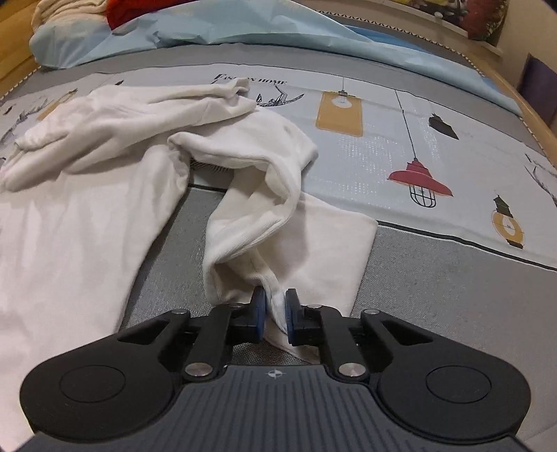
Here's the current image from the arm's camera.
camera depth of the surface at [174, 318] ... 0.08 m.
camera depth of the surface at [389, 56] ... 0.46 m.
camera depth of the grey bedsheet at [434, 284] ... 0.18 m.
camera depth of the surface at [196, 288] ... 0.18 m.
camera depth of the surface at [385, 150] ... 0.27 m.
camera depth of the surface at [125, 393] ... 0.04 m.
